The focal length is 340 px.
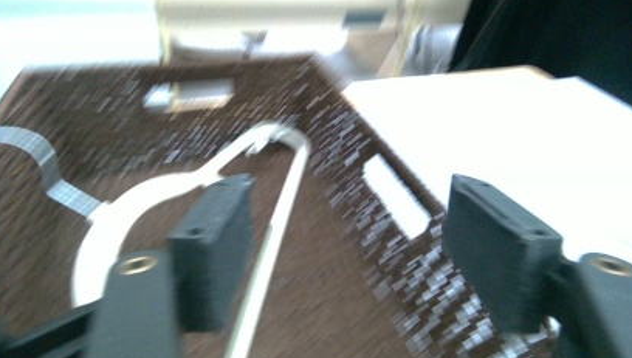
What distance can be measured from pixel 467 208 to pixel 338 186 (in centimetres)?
24.9

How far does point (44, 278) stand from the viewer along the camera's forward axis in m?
0.26

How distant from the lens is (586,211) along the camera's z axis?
0.41m

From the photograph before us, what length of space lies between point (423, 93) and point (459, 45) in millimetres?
1111

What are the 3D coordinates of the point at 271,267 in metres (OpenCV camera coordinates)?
(-0.039, 0.078, 0.298)

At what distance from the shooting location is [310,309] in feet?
0.90

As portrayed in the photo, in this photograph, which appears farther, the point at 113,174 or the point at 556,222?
the point at 556,222

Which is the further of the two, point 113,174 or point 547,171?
point 547,171

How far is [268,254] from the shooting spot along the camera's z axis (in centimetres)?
30.7

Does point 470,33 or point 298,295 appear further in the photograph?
point 470,33

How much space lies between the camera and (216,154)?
1.263ft

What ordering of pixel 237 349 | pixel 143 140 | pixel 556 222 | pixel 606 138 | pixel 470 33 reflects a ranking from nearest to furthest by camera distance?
pixel 237 349 < pixel 143 140 < pixel 556 222 < pixel 606 138 < pixel 470 33

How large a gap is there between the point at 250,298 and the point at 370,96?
41.1 centimetres

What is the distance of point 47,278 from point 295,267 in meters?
0.20

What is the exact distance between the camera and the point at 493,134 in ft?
1.71

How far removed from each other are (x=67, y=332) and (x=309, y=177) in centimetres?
32.7

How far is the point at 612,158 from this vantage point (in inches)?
19.81

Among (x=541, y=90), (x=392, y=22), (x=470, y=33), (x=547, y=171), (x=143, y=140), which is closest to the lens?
(x=143, y=140)

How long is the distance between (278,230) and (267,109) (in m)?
0.14

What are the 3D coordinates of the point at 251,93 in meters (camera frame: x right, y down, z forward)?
(-0.069, -0.091, 0.360)

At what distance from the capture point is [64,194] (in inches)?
12.76

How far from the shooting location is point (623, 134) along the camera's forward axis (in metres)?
0.56

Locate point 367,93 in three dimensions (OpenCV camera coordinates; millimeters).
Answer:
(89, -146, 579)
